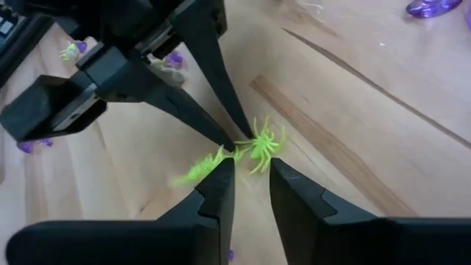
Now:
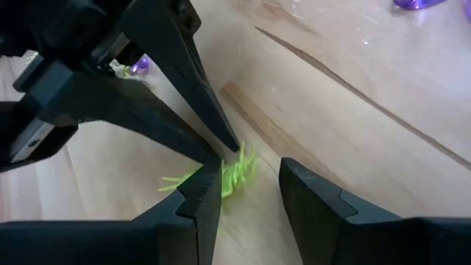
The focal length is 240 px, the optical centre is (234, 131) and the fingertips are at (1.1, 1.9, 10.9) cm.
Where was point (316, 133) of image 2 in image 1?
[337, 119]
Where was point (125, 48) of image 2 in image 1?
[163, 43]
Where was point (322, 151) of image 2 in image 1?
[343, 133]
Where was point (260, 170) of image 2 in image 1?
[287, 149]
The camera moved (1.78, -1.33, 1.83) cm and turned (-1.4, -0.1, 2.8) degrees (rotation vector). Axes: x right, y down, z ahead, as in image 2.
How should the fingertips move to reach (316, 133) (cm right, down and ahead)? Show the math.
Same point in image 1: (337, 119)
Lens distortion: small
Without the rotation = (337, 119) rotated by (1.4, 0.1, -2.8) degrees = (337, 108)
Parallax in y = 108 - 133 = -25 px
Pixels from centre = 108 - 131 = -23 px
Depth = (focal length · move down - pixels from centre · move ahead) / parallax = (240 · (-1.33) - (-23) · 1.83) / (-25) = (-319.2 - (-42.09)) / (-25) = -277.11 / (-25) = 11.1 cm
Right of the camera = (x - centre x) · depth / focal length = (316 - 234) · 11.1 / 240 = 3.8 cm
Down from the camera = (y - centre y) · depth / focal length = (133 - 131) · 11.1 / 240 = 0.1 cm
Offset = (right, down, depth) - fingertips = (3.8, 0.1, 11.1) - (1.1, 1.9, 10.9) = (2.7, -1.8, 0.2) cm
Between the fingers? maybe
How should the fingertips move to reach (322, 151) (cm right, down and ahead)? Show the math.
Same point in image 1: (343, 133)
Lens distortion: small
Without the rotation = (343, 133) rotated by (1.4, 0.1, -2.8) degrees = (343, 122)
Parallax in y = 122 - 151 = -29 px
Pixels from centre = 122 - 131 = -9 px
Depth = (focal length · move down - pixels from centre · move ahead) / parallax = (240 · (-1.33) - (-9) · 1.83) / (-29) = (-319.2 - (-16.47)) / (-29) = -302.73 / (-29) = 10.4 cm
Right of the camera = (x - centre x) · depth / focal length = (322 - 234) · 10.4 / 240 = 3.8 cm
Down from the camera = (y - centre y) · depth / focal length = (151 - 131) · 10.4 / 240 = 0.9 cm
Offset = (right, down, depth) - fingertips = (3.8, 0.9, 10.4) - (1.1, 1.9, 10.9) = (2.7, -1.0, -0.5) cm
Between the fingers? maybe
